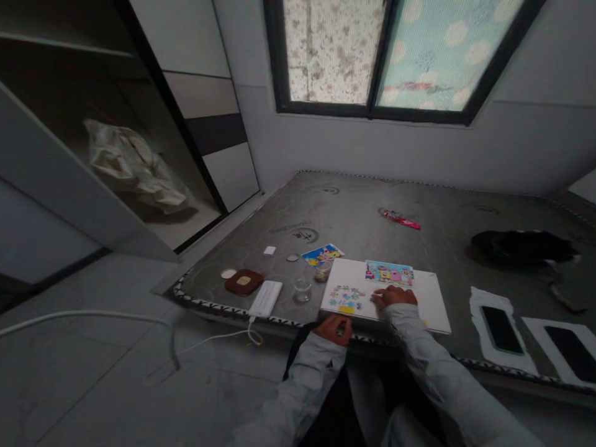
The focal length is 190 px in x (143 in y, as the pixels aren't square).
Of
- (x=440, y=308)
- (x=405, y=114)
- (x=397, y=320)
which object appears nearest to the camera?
(x=397, y=320)

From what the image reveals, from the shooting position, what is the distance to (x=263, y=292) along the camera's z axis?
2.267 feet

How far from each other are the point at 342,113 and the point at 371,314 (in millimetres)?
1615

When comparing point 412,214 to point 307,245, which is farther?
point 412,214

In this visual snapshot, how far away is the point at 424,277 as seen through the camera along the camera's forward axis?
0.571 meters

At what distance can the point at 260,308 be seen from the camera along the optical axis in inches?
25.26

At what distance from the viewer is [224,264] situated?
82.7cm

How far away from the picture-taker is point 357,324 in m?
0.555

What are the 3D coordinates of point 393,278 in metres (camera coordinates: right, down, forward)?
(0.312, 0.237, 0.575)

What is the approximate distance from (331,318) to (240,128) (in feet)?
5.555

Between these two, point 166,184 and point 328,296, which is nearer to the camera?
point 328,296

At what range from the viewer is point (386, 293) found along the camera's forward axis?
466 mm

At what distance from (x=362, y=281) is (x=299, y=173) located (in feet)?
4.219

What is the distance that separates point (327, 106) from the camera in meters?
1.377

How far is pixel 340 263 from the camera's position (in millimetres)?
638

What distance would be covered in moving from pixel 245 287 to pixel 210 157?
1.117m

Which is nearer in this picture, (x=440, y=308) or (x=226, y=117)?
(x=440, y=308)

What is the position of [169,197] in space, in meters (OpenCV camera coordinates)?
(-0.808, -0.217, 1.390)

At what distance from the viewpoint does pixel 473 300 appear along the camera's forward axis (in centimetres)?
59.4

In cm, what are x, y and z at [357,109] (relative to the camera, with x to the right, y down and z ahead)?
(42.3, -103.8, 130.8)

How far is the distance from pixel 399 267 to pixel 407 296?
187mm

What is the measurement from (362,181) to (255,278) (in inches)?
48.58

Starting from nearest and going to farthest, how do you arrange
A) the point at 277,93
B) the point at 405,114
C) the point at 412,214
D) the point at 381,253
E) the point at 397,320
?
1. the point at 397,320
2. the point at 381,253
3. the point at 412,214
4. the point at 405,114
5. the point at 277,93
